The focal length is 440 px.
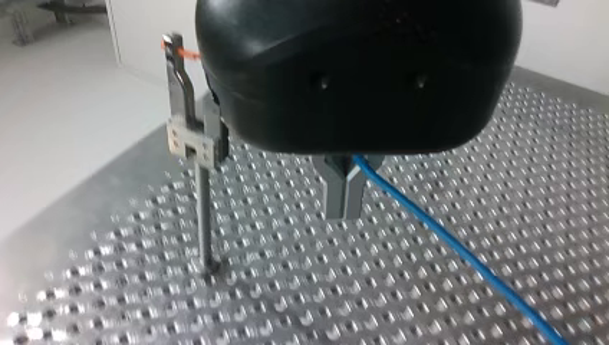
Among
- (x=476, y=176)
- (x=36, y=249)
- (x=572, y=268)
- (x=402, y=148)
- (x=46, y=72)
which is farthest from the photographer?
(x=46, y=72)

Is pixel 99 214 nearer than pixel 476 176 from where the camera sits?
Yes

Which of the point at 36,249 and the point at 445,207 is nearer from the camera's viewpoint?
the point at 36,249

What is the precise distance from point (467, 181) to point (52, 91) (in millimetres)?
1633

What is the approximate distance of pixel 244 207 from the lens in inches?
14.26

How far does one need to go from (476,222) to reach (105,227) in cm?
30.5

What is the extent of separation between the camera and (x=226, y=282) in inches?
12.13

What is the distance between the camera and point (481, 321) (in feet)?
1.02

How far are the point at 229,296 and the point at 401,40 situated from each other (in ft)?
0.85

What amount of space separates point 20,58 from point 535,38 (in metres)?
1.81

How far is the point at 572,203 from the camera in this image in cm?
42.3

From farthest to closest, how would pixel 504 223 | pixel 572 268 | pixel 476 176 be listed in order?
pixel 476 176
pixel 504 223
pixel 572 268

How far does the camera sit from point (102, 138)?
1451 millimetres

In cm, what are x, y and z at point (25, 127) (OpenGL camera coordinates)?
(-93.1, 18.1, -144.2)

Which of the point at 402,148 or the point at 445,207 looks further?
the point at 445,207

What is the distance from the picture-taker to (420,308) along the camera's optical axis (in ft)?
1.04

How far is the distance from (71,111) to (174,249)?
1442 mm

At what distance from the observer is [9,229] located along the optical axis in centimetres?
116.2

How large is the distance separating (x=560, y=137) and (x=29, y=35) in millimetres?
2008

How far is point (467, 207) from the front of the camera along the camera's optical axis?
39.8cm

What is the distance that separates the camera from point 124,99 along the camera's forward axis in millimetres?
1615

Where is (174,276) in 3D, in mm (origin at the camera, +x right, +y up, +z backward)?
(-94, -66, -306)

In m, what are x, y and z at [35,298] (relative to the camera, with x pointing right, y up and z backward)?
(-0.175, -0.074, -0.280)
